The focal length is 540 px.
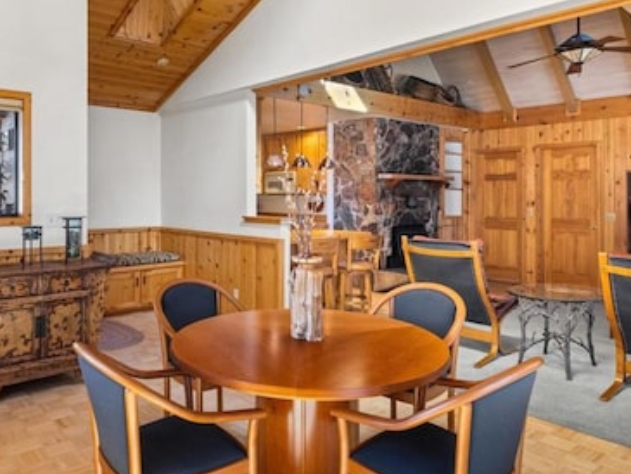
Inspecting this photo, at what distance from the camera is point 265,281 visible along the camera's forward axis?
519 cm

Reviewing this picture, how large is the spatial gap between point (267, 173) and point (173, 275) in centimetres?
292

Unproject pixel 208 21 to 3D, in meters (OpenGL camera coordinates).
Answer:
(-1.05, 2.09, -5.12)

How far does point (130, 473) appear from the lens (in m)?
1.62

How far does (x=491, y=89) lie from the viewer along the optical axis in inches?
315

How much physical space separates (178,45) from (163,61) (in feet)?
0.99

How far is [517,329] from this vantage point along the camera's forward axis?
521 cm

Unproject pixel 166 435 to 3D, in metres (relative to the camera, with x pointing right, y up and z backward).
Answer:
(-0.54, -0.71, -1.91)

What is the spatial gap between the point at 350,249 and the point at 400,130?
287 cm

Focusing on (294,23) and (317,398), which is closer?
(317,398)

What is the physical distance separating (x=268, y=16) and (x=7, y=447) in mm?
4013

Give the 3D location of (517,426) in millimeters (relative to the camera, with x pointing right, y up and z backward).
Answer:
(635, -596, -1733)

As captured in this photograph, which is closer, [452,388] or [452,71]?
[452,388]

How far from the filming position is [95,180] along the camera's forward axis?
616cm

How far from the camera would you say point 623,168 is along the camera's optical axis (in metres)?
7.19

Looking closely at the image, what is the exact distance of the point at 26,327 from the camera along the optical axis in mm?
3355

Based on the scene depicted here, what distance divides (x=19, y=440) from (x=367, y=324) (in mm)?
1958

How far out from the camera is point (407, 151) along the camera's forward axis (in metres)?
7.69

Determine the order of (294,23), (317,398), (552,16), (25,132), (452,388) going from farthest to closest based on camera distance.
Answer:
1. (294,23)
2. (25,132)
3. (552,16)
4. (452,388)
5. (317,398)

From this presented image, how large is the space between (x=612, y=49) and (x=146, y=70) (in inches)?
178

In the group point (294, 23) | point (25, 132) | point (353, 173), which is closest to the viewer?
point (25, 132)

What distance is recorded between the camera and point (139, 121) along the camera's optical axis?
6.50 metres

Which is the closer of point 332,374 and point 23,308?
point 332,374
